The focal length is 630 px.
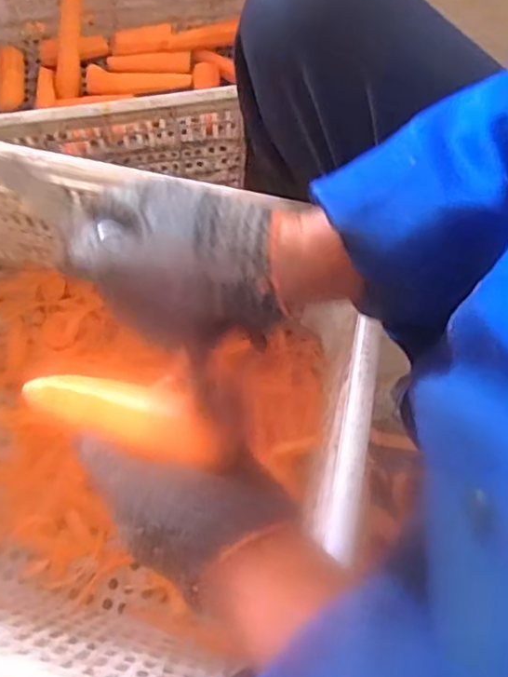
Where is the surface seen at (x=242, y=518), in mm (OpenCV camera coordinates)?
(-7, 90, 357)

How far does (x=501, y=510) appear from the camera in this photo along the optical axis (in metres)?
0.27

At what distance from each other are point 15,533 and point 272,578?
21.01 inches

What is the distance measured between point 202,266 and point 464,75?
257 millimetres

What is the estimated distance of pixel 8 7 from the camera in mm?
920

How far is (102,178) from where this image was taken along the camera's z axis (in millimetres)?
601

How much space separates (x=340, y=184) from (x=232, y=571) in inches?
8.08

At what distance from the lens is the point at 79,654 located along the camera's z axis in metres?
0.57

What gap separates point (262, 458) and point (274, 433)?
0.03m

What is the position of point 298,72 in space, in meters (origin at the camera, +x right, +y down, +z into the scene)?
(0.032, -0.194, 0.432)

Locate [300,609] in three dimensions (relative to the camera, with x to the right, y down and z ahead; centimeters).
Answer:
(2.1, 12.4, 33.5)

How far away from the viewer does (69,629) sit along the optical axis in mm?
657

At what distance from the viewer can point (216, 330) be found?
13.34 inches

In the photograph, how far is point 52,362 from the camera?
86.0 cm

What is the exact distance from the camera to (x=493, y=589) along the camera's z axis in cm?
26.2

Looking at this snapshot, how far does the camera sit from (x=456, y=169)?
1.081 ft

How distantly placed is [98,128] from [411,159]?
1.644 feet
